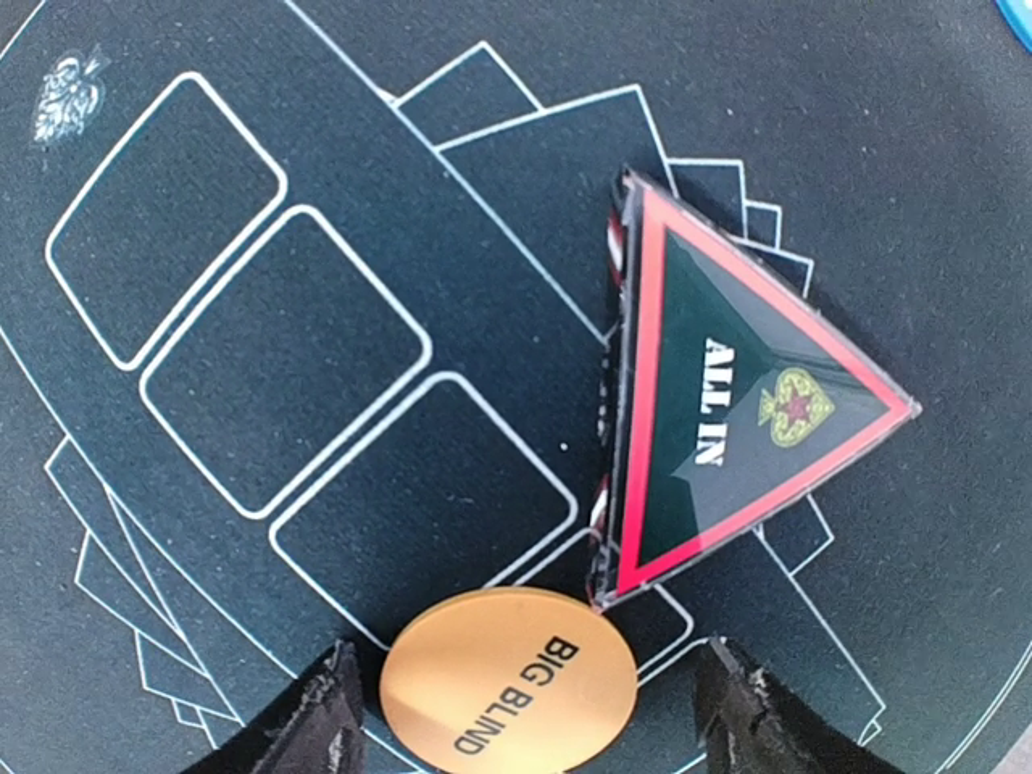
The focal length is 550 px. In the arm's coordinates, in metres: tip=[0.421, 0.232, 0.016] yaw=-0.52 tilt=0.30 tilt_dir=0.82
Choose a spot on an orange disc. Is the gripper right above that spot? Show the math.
Orange disc: at (507, 681)
Spot straight below the gripper: (533, 676)
Gap right in the picture ~ -0.005 m
Gap up in the picture ~ 0.004 m
Picture right, in the arm's axes = (cos(yaw), sin(yaw)) = (cos(-0.52), sin(-0.52)) = (0.868, -0.497)
Picture up, in the arm's axes = (-sin(yaw), cos(yaw)) = (0.497, 0.868)
Move = gap right * picture right + gap up * picture up = -0.005 * (0.868, -0.497) + 0.004 * (0.497, 0.868) = (-0.002, 0.006) m
New position = tip + move = (0.421, 0.232) + (-0.002, 0.006) = (0.419, 0.238) m
Length of the move = sqrt((-0.002)**2 + 0.006**2) = 0.006 m
Lined up (within 0.02 m)? 0.006 < 0.02, so yes
